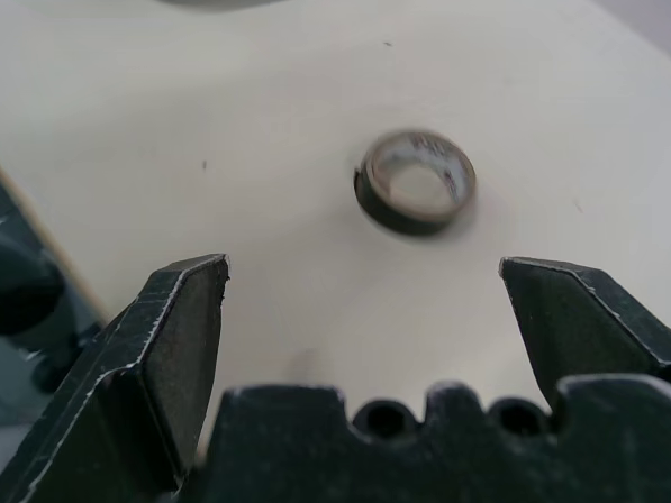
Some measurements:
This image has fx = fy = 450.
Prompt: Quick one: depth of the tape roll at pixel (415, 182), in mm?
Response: Around 206 mm.

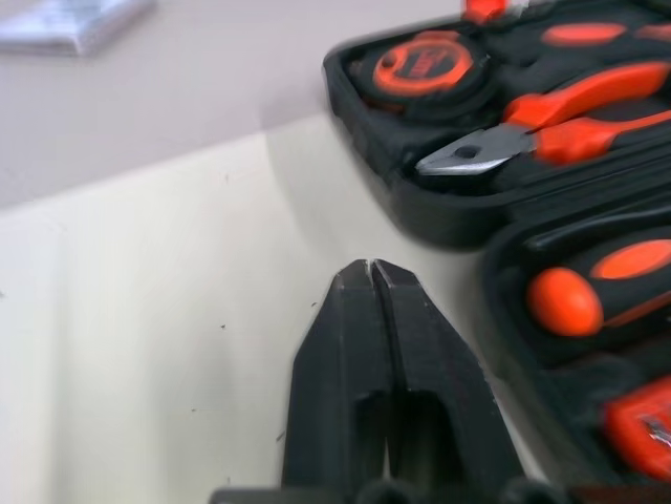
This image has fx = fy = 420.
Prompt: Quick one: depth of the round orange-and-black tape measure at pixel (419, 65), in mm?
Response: Around 201 mm.

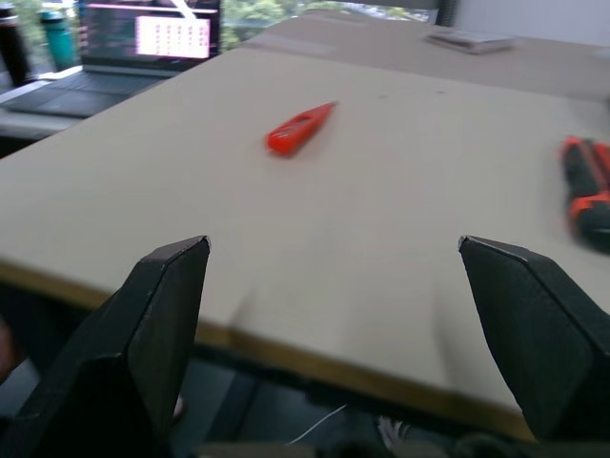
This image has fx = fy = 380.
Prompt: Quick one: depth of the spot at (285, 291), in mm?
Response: Around 146 mm.

